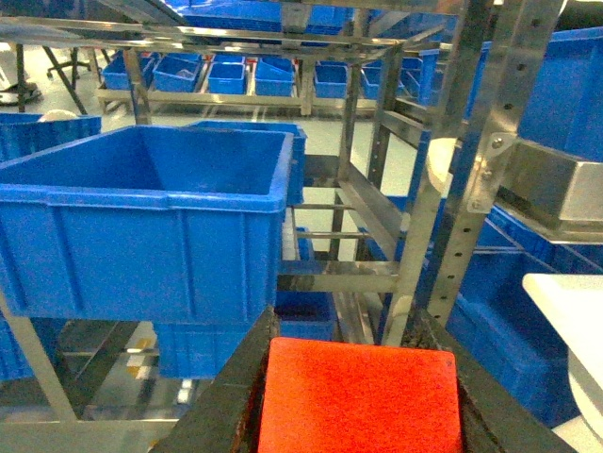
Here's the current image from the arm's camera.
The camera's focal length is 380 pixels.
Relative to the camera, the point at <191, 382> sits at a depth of 90.3 centimeters.
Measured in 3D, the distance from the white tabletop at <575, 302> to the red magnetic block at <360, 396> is 55.4 centimeters.
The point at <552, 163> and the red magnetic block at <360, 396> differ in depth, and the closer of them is the red magnetic block at <360, 396>.
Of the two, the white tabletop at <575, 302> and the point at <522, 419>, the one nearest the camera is the point at <522, 419>.
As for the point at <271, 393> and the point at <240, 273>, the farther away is the point at <240, 273>.
